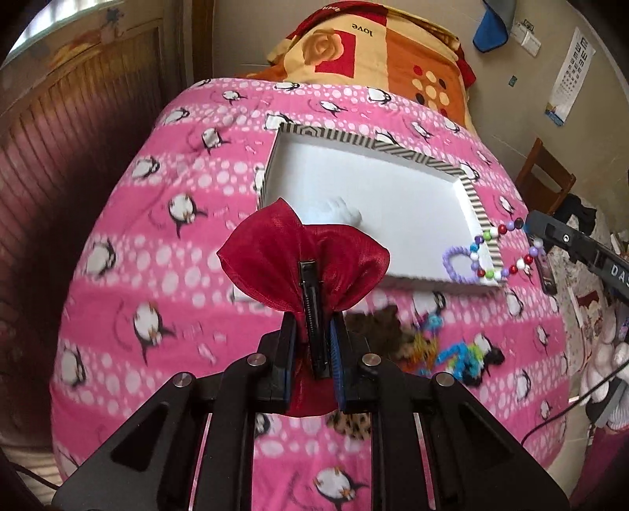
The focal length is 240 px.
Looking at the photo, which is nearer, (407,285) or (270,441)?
(270,441)

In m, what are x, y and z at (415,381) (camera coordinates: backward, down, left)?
(-0.073, 0.044, -0.037)

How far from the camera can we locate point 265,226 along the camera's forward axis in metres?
0.111

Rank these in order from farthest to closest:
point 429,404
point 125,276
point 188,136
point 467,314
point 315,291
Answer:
point 188,136 → point 467,314 → point 125,276 → point 315,291 → point 429,404

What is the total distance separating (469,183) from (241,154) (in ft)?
1.227

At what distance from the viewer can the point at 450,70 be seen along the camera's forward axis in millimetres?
444

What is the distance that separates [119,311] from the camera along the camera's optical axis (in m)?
0.186

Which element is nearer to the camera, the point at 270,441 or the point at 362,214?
the point at 270,441

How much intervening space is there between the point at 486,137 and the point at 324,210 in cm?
94.5

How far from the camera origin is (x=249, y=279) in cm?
10.9

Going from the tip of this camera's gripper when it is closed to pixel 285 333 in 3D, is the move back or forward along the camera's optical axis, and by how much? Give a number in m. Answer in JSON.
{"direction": "back", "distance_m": 0.034}

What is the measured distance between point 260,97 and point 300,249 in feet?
1.383

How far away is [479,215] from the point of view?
1.044 ft

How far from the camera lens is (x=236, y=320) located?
21.0cm

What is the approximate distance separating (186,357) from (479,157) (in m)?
0.648

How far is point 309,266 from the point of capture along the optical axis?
4.04 inches

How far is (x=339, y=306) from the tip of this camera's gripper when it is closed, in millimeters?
26

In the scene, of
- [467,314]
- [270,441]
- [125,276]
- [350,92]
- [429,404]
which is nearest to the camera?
[429,404]

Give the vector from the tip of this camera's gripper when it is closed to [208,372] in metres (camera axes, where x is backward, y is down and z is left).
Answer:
(-0.051, 0.066, 0.090)

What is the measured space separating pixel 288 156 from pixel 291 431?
1.091ft

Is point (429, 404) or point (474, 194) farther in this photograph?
point (474, 194)

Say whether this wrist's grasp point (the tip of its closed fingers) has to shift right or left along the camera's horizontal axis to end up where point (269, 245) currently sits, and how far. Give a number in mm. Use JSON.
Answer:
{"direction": "left", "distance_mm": 18}

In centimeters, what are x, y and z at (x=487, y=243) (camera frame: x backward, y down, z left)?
(-29.5, -2.2, -26.7)

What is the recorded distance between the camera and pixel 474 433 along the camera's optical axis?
0.150ft

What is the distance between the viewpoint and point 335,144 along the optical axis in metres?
0.343

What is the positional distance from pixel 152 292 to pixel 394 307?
0.233 metres

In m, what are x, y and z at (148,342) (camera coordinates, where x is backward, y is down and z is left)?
(-0.180, 0.080, 0.153)
